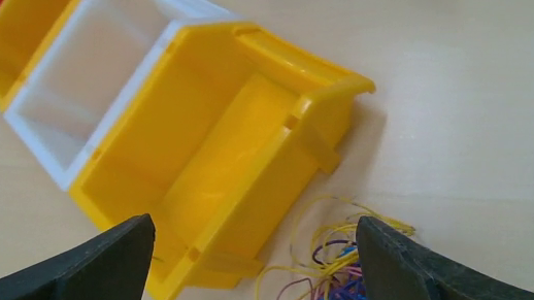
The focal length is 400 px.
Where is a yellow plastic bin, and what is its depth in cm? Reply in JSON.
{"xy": [238, 115], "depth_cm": 32.4}
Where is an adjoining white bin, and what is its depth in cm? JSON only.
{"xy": [107, 48], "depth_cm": 35.5}
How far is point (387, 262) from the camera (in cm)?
11.7
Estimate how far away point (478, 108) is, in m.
0.250
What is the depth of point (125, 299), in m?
0.123
